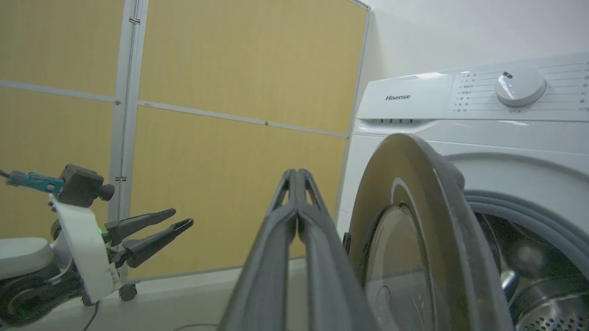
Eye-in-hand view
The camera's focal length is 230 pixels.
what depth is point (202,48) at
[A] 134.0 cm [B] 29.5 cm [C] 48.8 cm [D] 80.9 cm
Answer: [D]
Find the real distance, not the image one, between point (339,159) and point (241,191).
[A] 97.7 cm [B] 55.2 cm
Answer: [B]
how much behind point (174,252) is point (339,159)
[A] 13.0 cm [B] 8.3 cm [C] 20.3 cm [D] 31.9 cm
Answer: [D]
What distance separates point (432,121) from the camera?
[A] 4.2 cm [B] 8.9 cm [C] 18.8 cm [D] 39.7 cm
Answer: [D]
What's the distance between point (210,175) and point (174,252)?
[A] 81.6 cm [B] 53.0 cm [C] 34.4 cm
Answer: [C]
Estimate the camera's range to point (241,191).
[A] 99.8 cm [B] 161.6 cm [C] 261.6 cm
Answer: [A]
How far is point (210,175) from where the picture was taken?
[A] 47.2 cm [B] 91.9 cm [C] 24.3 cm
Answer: [B]
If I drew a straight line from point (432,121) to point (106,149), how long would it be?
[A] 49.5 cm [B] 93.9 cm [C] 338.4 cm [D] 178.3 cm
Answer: [B]
